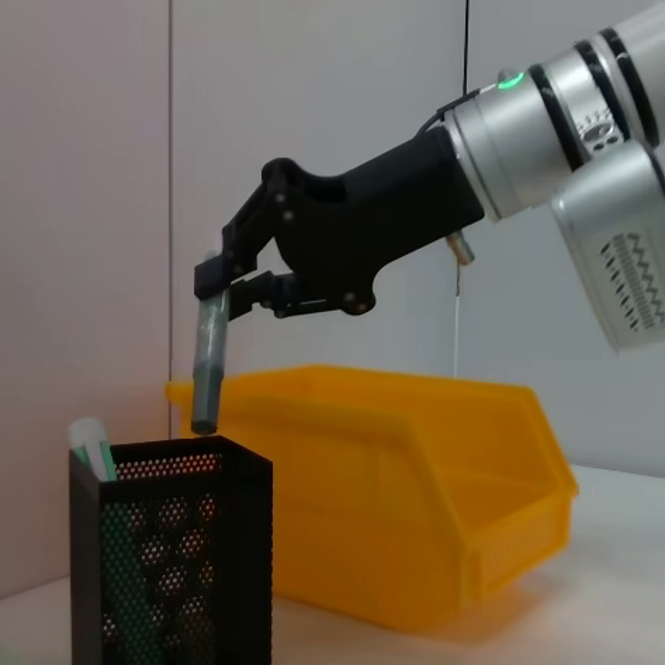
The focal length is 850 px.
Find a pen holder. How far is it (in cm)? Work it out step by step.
Location: (168, 564)
Opposite edges: (69, 546), (272, 546)
Apparent size = 272 − 69 = 203 px
Real size ≈ 8.8 cm
Depth = focal length × real size ÷ apparent size = 850 × 8.8 ÷ 203 = 36.8 cm
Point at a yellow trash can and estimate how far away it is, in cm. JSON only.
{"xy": [415, 480], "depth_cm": 42.4}
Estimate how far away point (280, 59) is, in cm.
65.9
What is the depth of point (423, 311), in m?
0.863
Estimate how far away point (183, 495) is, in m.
0.345
